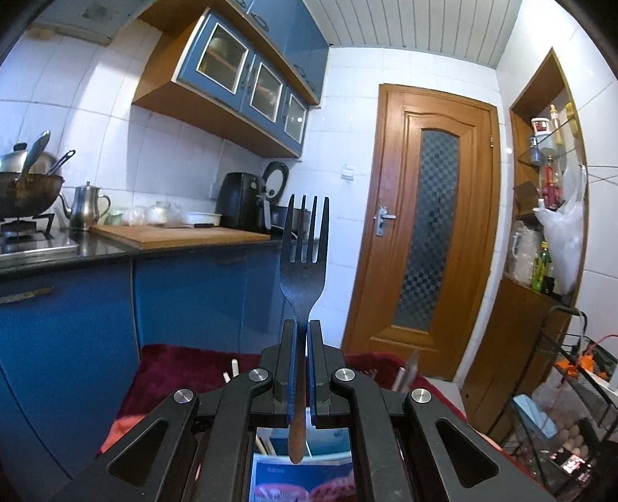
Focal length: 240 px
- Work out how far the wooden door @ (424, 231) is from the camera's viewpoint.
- Roughly 1358 millimeters.
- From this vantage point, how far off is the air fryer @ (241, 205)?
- Roughly 1100 millimeters.
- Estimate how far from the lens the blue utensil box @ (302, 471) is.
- Roughly 137 millimeters.
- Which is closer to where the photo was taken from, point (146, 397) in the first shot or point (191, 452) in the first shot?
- Point (191, 452) in the first shot.
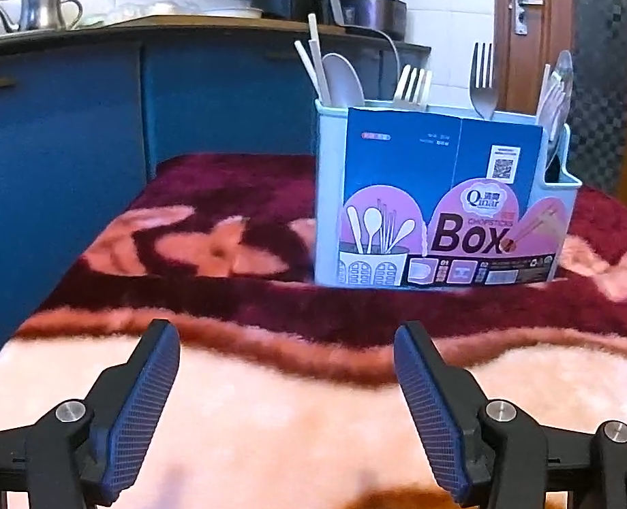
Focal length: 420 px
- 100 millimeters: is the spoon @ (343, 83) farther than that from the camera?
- Yep.
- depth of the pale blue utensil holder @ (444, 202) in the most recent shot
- Roughly 241 millimeters.
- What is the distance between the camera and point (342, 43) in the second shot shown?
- Roughly 985 millimeters.
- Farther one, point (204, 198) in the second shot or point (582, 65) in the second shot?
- Point (582, 65) in the second shot.
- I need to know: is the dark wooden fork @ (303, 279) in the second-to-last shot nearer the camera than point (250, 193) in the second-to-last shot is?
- Yep.
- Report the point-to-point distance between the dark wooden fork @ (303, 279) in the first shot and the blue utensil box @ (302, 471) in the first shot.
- Roughly 164 millimeters.
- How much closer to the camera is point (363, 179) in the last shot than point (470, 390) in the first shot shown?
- 801 millimeters.
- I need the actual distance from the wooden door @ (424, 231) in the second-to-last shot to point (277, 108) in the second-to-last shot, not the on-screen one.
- Roughly 1110 millimeters.
